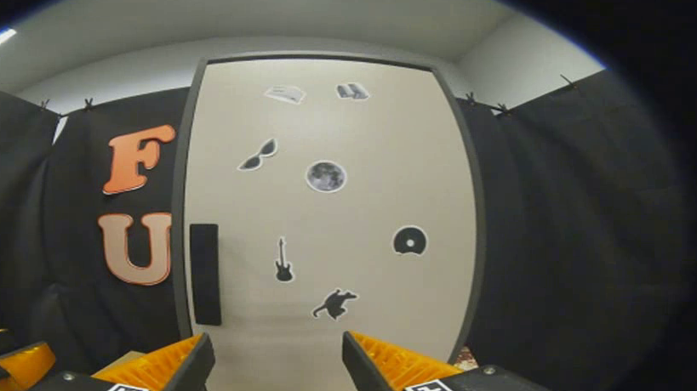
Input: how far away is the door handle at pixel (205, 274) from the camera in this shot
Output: ~225 millimetres
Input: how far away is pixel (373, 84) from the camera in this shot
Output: ~330 millimetres
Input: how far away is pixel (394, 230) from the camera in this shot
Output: ~281 millimetres
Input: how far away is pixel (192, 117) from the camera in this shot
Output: ~270 millimetres
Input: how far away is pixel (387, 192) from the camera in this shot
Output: ~289 millimetres
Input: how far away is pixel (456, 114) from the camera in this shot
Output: ~344 millimetres
